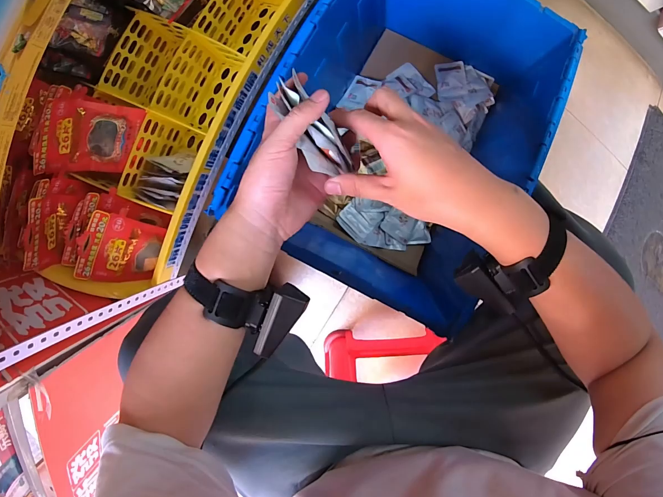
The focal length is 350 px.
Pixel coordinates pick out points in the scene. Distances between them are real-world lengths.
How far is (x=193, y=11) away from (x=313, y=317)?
745 mm

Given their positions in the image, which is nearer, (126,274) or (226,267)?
(226,267)

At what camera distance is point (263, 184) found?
0.899 feet

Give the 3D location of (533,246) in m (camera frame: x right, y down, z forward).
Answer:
(0.157, -0.002, 0.234)

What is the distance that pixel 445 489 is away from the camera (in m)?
0.224

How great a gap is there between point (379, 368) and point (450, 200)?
0.721 metres

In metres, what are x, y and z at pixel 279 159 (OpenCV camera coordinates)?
(-0.043, -0.073, 0.272)

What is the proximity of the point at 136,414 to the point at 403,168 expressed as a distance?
319mm

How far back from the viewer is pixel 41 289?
0.418m

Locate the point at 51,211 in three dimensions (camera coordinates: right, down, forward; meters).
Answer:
(-0.459, -0.059, 0.421)

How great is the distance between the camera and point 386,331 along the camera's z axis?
851 mm

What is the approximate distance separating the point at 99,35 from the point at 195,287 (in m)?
0.460

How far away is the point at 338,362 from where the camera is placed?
755mm

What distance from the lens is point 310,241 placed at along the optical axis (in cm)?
68.0

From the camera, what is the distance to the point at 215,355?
0.284 m

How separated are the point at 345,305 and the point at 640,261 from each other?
970mm

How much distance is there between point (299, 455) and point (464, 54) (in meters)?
0.864

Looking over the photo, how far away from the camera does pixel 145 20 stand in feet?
1.461

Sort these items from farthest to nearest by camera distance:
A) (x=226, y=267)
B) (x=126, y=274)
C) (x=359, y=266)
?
(x=359, y=266), (x=126, y=274), (x=226, y=267)

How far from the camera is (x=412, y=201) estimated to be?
26.7cm

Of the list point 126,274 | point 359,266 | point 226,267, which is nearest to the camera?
point 226,267
